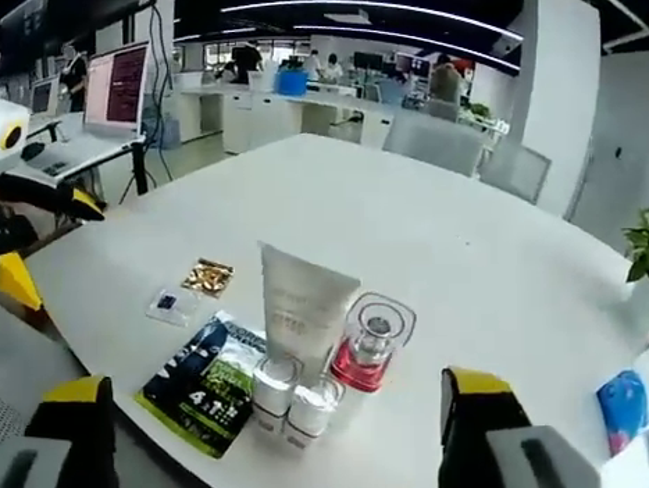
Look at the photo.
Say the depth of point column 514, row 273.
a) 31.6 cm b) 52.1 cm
b) 52.1 cm
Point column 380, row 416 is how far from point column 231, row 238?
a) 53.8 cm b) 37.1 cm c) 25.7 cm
b) 37.1 cm
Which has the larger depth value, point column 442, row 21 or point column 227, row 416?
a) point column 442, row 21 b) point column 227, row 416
a) point column 442, row 21
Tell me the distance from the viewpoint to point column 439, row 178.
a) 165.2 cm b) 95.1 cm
b) 95.1 cm
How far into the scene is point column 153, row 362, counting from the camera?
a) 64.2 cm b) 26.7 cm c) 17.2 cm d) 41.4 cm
b) 26.7 cm
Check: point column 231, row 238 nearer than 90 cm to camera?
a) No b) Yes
b) Yes
